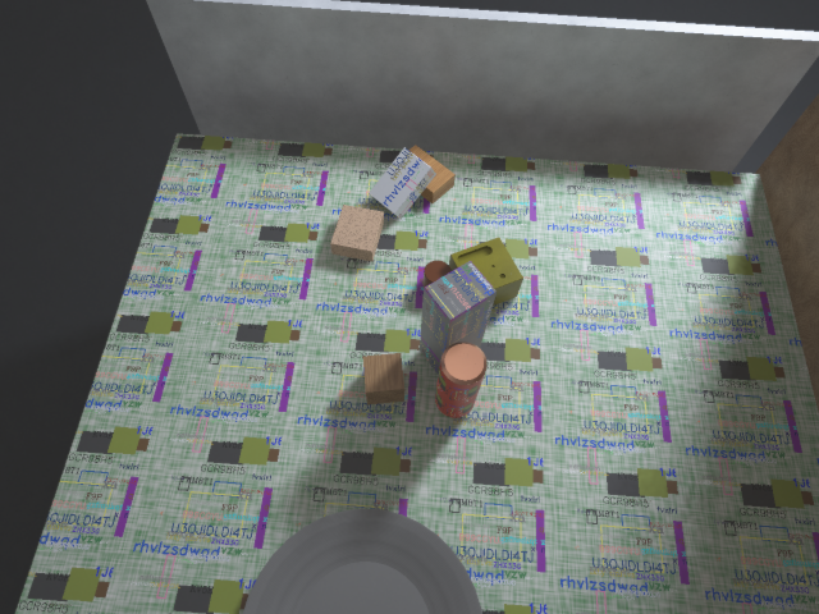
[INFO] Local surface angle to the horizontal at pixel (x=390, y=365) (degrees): 0°
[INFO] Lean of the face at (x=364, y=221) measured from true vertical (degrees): 90°
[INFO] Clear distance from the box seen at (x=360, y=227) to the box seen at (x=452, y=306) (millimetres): 157 millimetres
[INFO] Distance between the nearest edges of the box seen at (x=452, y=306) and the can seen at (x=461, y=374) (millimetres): 9 millimetres
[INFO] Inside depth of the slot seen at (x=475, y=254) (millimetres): 7 millimetres
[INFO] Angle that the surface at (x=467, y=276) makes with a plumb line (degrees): 90°
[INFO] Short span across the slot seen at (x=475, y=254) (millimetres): 15 millimetres
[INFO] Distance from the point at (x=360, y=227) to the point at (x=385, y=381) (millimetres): 256 millimetres
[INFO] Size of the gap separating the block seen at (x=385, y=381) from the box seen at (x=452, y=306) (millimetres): 36 millimetres
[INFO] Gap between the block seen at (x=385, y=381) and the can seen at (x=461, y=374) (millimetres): 41 millimetres
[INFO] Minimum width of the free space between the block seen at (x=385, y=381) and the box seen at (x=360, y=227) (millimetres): 172 millimetres
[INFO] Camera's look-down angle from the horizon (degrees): 63°
